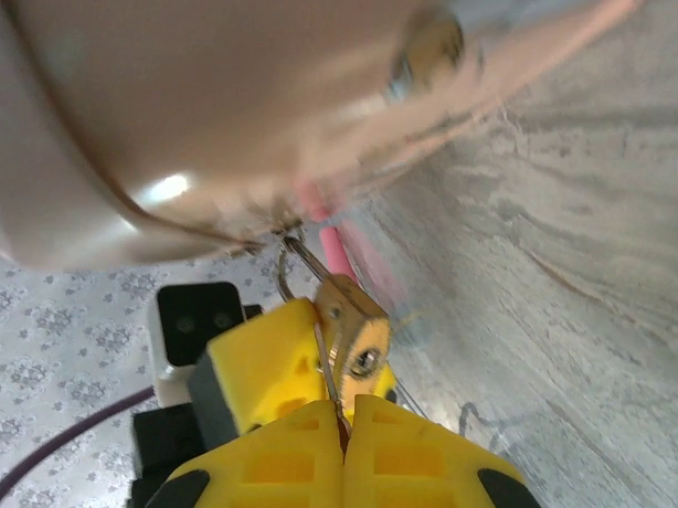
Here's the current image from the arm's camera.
Distance of the surface at (139, 383) from the lens? Tell me briefly.
The surface at (139, 383) lies at roughly 24.8 inches from the camera.
Under 14 inches from the camera, the surface at (555, 493)? Reply YES or NO.
YES
Is the key at (328, 374) nearer the camera than the surface at (511, 112) is? Reply YES or NO.
NO
i need the depth for the surface at (632, 372)
Tell me briefly.
The camera sees the surface at (632, 372) at a depth of 3.6 inches.
